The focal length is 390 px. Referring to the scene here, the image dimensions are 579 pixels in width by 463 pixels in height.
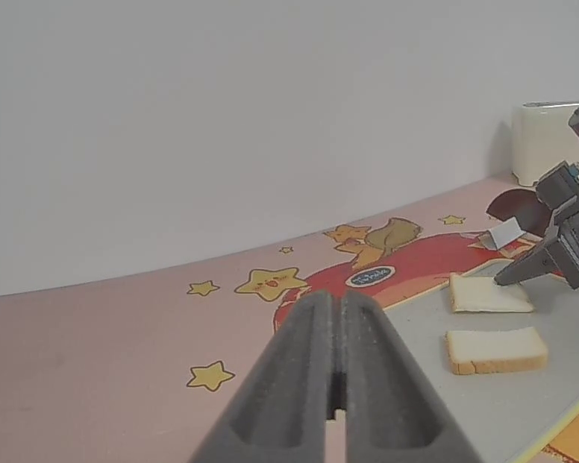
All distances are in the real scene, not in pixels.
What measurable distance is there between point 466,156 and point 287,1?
48.6 centimetres

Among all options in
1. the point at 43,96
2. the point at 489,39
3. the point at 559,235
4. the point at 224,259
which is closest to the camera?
the point at 559,235

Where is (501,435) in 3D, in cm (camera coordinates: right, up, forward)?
(12.7, -13.8, 22.7)

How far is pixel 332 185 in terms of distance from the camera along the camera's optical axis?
612mm

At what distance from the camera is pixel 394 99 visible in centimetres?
62.5

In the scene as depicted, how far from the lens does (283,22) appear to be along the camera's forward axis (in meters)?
0.50

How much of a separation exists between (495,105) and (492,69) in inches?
3.18

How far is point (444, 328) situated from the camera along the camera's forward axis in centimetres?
34.3

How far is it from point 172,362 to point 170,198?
0.23m

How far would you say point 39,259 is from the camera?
1.495 ft

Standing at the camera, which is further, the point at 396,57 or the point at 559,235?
the point at 396,57

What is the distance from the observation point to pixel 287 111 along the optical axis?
545 millimetres

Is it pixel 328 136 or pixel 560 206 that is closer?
pixel 560 206

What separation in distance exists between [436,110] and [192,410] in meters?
0.63

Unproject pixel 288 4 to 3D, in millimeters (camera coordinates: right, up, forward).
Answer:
(-6, 325, 496)

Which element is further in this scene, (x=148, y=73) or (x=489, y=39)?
(x=489, y=39)

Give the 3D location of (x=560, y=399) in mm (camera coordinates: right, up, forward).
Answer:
(179, -129, 237)

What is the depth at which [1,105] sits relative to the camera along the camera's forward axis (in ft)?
1.27

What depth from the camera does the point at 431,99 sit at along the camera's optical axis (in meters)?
0.66

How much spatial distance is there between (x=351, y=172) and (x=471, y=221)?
20.4cm

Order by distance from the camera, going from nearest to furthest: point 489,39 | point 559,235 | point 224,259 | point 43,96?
point 559,235, point 43,96, point 224,259, point 489,39

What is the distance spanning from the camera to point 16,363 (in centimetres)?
33.0

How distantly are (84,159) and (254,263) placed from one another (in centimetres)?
25.0
